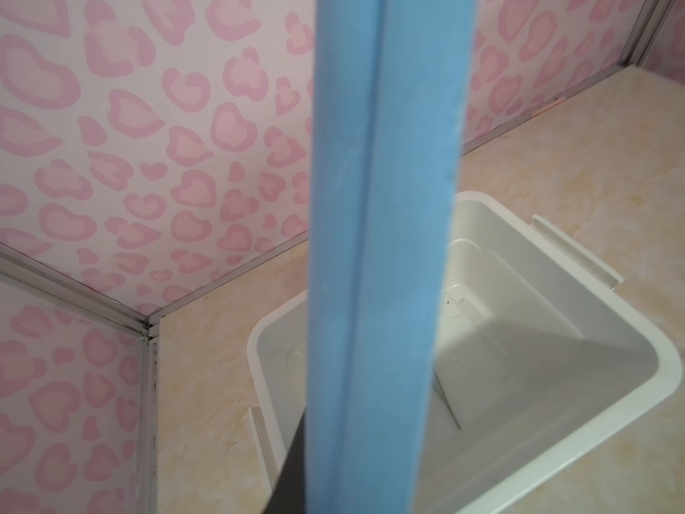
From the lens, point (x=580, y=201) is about 19.2 inches away.
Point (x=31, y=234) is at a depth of 16.9 inches.
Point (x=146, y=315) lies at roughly 25.0 inches from the camera.
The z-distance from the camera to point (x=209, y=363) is 20.5 inches.
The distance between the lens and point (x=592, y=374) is 11.7 inches.
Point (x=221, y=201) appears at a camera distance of 20.3 inches.
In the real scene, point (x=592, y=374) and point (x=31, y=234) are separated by 30.0 inches, point to point.
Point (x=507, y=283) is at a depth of 14.3 inches.
